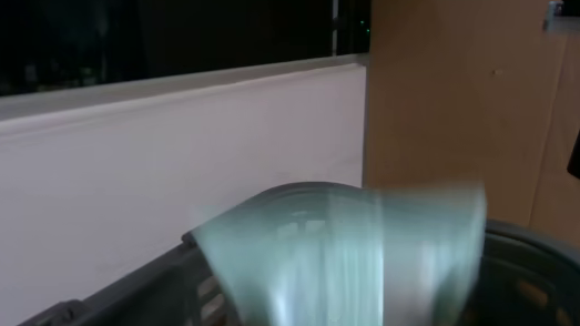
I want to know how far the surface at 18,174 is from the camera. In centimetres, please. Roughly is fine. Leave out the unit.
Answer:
35
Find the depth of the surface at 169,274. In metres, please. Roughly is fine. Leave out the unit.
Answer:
0.28
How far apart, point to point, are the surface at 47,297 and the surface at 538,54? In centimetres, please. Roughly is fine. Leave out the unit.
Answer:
85
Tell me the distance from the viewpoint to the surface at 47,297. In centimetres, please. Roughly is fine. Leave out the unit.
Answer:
39
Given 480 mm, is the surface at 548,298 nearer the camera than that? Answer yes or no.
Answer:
yes
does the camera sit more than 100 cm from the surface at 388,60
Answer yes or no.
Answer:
no
